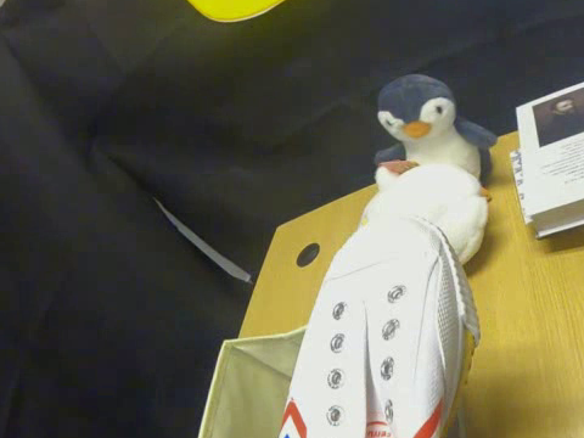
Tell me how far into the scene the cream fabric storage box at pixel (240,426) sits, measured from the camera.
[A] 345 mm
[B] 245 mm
A

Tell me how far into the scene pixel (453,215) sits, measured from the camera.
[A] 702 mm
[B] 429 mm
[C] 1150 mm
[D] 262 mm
B

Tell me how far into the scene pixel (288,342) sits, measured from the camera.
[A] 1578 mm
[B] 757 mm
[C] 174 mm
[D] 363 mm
D

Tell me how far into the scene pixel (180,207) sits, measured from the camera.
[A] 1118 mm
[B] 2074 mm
A

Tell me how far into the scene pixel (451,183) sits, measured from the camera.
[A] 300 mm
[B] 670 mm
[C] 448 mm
C

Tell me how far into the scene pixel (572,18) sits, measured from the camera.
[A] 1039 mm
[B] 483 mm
B

